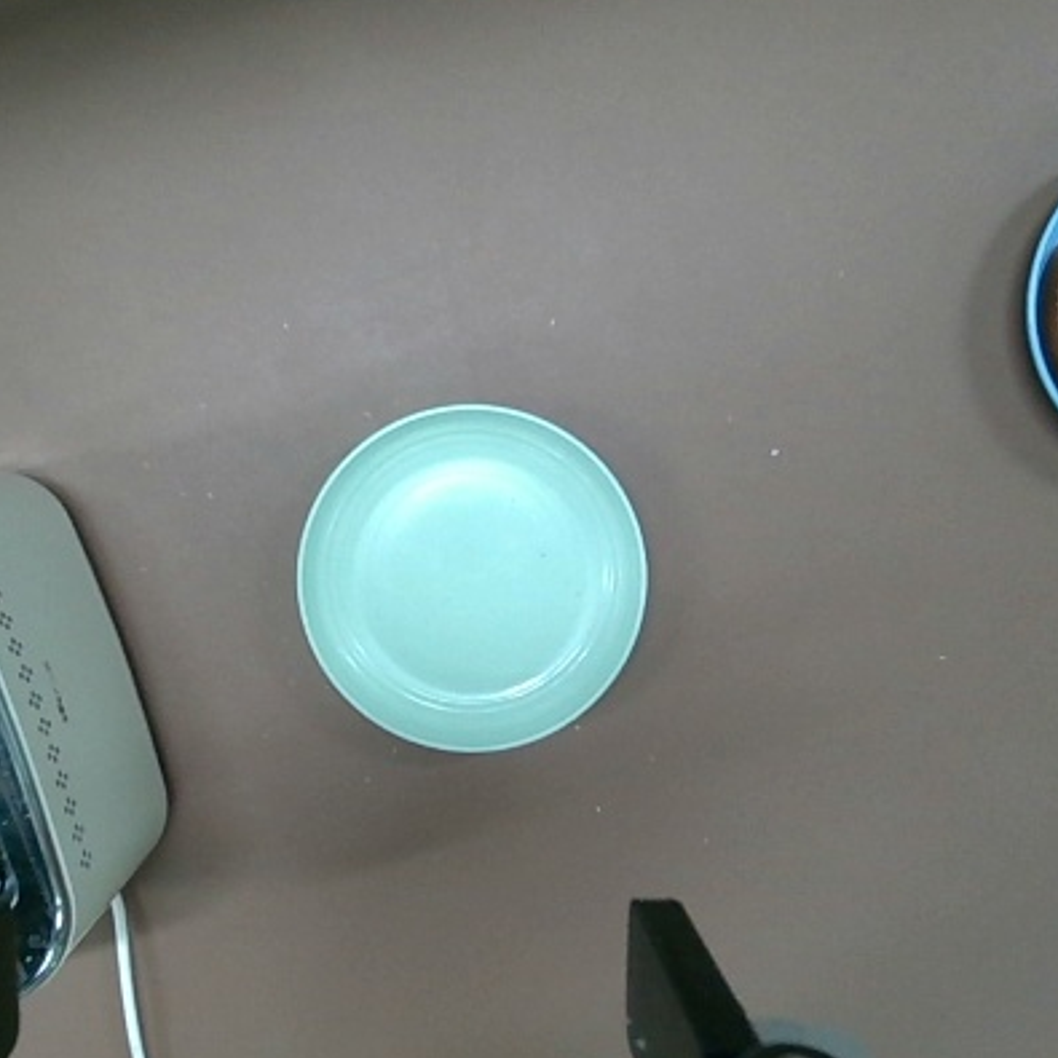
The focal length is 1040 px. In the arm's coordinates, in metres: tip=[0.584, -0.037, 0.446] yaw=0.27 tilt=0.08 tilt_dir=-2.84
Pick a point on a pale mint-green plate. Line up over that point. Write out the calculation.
Pale mint-green plate: at (475, 545)
Where the gripper would land: (437, 565)
Gap right in the image ≈ 0.022 m
Gap up in the image ≈ 0.012 m
Image right, in the arm's axes = (cos(yaw), sin(yaw)) = (cos(0.27), sin(0.27)) = (0.964, 0.267)
Image up, in the arm's axes = (-sin(yaw), cos(yaw)) = (-0.267, 0.964)
Move = gap right * image right + gap up * image up = 0.022 * (0.964, 0.267) + 0.012 * (-0.267, 0.964) = (0.018, 0.017) m
Target = tip + move = (0.584, -0.037) + (0.018, 0.017) = (0.602, -0.020) m
Distance to move = sqrt(0.018^2 + 0.017^2) = 0.025 m
Lined up already (within 0.02 m)? 0.025 >= 0.02, so no
